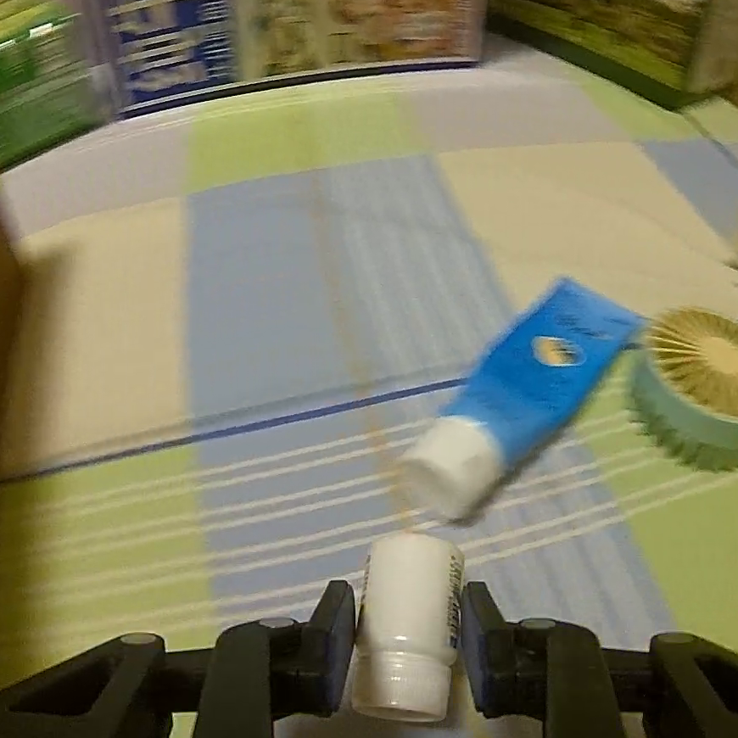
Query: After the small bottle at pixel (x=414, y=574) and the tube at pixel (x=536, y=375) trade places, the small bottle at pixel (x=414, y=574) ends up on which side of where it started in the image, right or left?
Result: right
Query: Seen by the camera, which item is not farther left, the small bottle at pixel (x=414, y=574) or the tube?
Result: the tube
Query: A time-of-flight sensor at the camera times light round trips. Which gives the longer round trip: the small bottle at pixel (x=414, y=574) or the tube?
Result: the tube
